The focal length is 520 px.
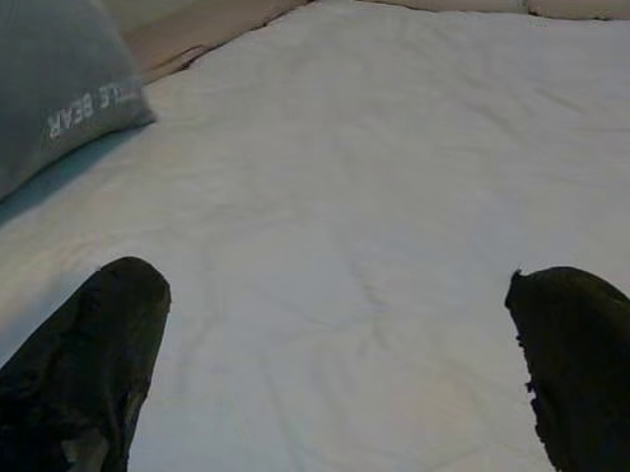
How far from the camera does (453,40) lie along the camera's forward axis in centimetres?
86.4

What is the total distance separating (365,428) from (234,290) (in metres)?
0.14

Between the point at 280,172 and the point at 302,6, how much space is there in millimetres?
656

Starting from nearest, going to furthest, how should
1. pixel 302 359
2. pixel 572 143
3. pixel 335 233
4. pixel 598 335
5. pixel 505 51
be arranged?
pixel 598 335 → pixel 302 359 → pixel 335 233 → pixel 572 143 → pixel 505 51

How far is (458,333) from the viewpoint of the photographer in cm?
35.1

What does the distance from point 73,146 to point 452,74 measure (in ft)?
1.70

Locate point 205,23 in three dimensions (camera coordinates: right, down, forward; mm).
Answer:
(-177, -342, 829)

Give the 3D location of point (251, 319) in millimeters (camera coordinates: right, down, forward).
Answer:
(-45, 58, 355)

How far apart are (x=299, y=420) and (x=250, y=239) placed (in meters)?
0.17

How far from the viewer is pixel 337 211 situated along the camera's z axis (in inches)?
18.10

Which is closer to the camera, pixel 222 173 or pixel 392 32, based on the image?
pixel 222 173

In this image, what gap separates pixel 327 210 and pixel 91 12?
0.29m

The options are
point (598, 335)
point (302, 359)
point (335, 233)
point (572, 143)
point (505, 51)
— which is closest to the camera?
point (598, 335)

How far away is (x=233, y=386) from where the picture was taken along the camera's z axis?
0.32 meters

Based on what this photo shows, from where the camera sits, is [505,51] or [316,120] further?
[505,51]

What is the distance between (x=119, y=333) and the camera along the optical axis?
0.257ft

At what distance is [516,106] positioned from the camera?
0.66 m

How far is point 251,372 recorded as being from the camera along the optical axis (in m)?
0.32

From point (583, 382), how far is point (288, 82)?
0.68 m

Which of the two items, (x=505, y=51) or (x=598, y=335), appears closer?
(x=598, y=335)

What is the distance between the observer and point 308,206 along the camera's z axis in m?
0.47

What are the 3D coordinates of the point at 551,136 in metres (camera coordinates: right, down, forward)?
(0.267, -0.112, 0.590)

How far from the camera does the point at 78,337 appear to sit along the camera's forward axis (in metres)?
0.07
